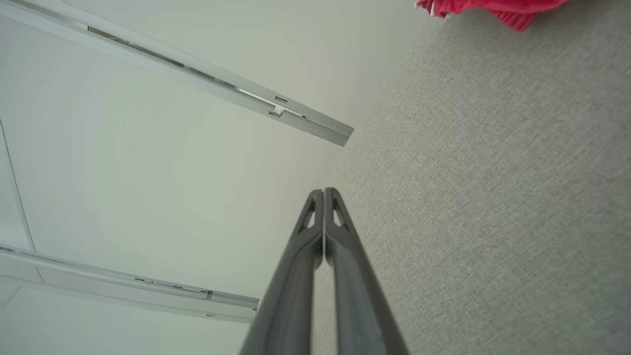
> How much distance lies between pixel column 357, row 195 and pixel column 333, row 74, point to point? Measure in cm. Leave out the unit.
46.8
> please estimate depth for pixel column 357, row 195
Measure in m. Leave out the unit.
0.317
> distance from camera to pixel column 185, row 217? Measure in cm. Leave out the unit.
95.4
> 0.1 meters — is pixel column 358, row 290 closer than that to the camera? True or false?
true
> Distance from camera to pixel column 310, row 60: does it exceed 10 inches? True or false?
true
